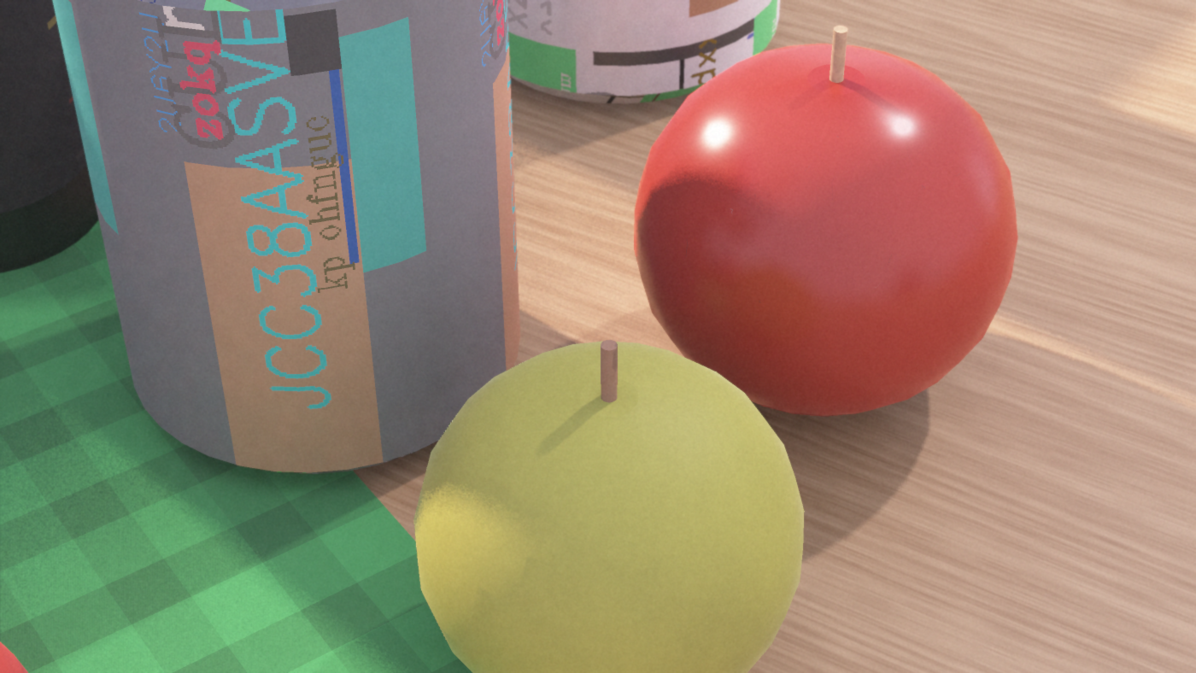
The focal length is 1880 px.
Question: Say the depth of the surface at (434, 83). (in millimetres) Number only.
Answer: 307

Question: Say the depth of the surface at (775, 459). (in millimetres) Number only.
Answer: 289

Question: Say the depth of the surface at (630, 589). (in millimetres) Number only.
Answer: 271

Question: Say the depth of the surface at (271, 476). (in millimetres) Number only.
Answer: 354

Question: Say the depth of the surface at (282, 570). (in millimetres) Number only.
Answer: 335

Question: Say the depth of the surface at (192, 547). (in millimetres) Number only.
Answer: 340

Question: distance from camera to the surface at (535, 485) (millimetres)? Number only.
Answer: 275

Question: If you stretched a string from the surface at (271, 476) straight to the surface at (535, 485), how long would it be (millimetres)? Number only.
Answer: 95

